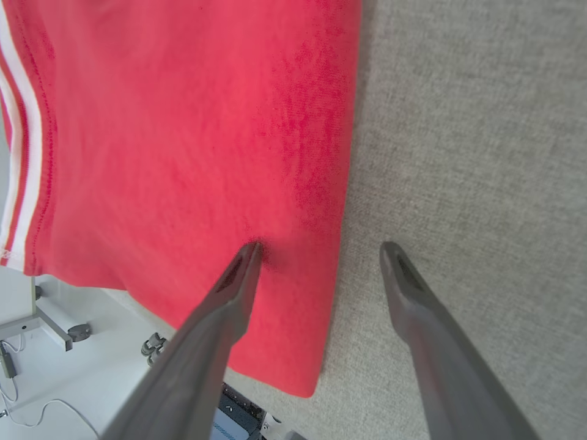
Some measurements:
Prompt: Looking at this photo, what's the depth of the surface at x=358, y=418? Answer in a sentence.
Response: From the lens, the surface at x=358, y=418 is about 12.4 cm away.

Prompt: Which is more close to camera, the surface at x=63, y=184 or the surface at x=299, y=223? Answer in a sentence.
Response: Weighing the surface at x=63, y=184 against the surface at x=299, y=223 for camera distance, the nearer is the surface at x=299, y=223.

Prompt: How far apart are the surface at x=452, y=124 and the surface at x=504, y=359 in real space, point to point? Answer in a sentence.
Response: From the surface at x=452, y=124 to the surface at x=504, y=359 it is 7.1 cm.

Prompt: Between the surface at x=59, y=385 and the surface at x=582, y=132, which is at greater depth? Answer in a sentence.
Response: Between the surface at x=59, y=385 and the surface at x=582, y=132, the more distant from the lens is the surface at x=59, y=385.

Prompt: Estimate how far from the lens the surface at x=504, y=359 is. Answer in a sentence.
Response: In camera coordinates, the surface at x=504, y=359 has a depth of 8.2 cm.

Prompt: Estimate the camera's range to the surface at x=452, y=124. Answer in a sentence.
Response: The distance from the camera to the surface at x=452, y=124 is 7.5 cm.

